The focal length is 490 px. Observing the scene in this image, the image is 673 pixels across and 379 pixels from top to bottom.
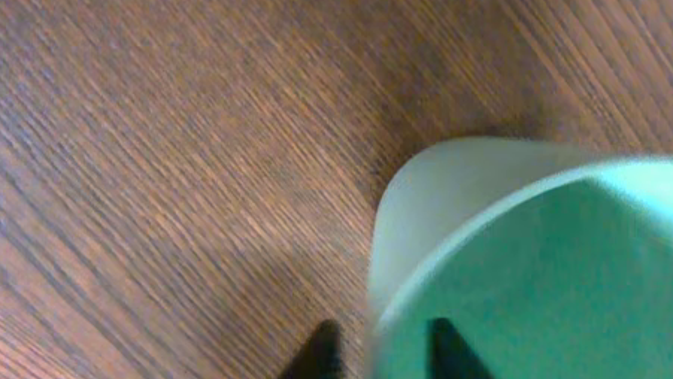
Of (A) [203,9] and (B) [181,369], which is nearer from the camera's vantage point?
(A) [203,9]

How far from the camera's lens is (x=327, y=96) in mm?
148

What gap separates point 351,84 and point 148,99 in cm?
5.9

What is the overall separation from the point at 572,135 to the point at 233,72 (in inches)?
4.39

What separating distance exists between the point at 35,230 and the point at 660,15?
0.21m

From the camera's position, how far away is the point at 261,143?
15.0 cm

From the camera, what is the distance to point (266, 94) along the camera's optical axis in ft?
0.48

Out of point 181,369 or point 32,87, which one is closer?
point 32,87

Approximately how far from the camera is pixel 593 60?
0.15 m

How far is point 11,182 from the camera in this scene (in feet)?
0.48

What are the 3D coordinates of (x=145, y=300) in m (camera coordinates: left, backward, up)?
(0.058, -0.158, -0.034)

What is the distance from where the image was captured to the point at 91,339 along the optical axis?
159 millimetres

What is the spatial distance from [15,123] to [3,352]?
0.07 metres

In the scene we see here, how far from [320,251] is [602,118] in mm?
105

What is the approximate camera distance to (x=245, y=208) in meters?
0.15

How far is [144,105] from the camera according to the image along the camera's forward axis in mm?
145

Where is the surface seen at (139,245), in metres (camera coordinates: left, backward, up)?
(0.059, -0.154, -0.017)

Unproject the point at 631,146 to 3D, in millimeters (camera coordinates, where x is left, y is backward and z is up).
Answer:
(-103, -158, 15)

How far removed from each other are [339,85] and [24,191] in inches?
3.76

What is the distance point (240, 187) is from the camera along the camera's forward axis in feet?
0.50
